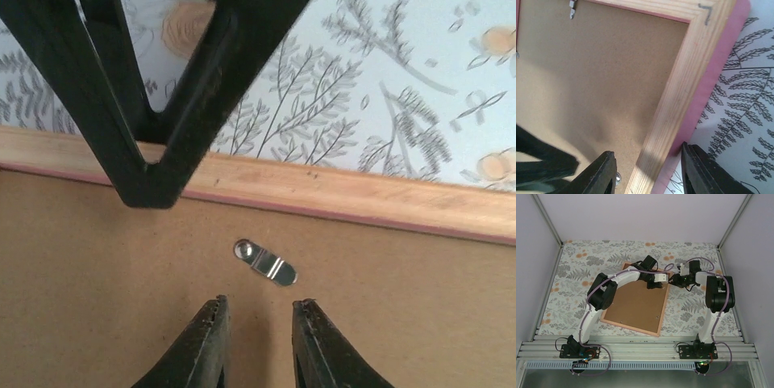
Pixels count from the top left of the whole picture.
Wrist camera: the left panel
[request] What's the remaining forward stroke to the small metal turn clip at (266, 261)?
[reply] 2.8 centimetres
